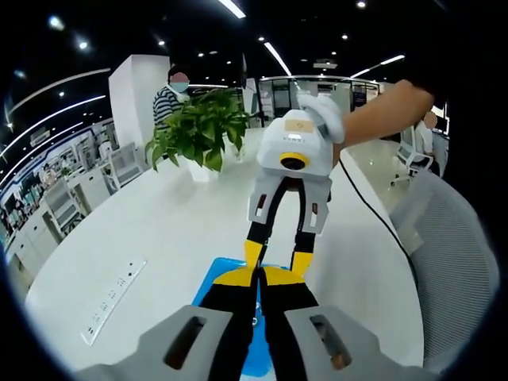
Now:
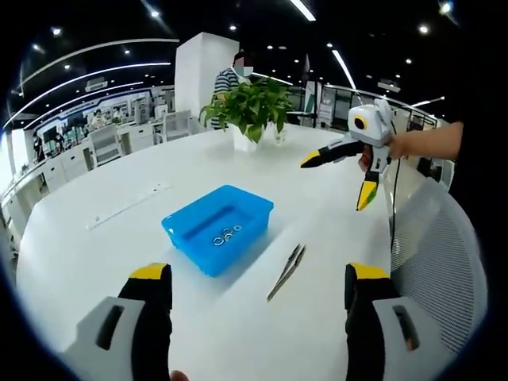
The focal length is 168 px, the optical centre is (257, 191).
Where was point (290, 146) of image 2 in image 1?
[253, 160]
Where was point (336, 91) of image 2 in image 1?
[273, 82]
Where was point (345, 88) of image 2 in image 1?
[281, 77]
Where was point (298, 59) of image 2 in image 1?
[231, 60]
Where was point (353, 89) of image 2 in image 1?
[289, 76]
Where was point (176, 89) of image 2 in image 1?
[115, 122]
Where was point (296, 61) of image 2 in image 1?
[228, 63]
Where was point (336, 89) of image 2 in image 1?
[272, 80]
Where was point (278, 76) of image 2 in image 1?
[212, 82]
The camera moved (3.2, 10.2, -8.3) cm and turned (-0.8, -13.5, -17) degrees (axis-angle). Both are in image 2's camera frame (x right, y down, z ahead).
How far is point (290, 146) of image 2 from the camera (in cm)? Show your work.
Same point in image 1: (253, 160)
Lens distortion: small
With the camera's turn undone = (253, 160) rotated by (0.8, 13.5, 17) degrees = (303, 163)
Disparity in y = 163 − 146 = 17 px
Pixels from centre = 163 − 191 = -28 px
Depth = (focal length × move down − pixels from centre × move ahead) / disparity = (168 × 10.2 − (-28) × (-8.3)) / 17 = (1713.6 − 232.4) / 17 = 1481.2 / 17 = 87.1 cm
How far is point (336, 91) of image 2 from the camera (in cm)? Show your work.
Same point in image 1: (273, 82)
Lens distortion: too large to triangulate
Depth by eye ≈ 471.4 cm
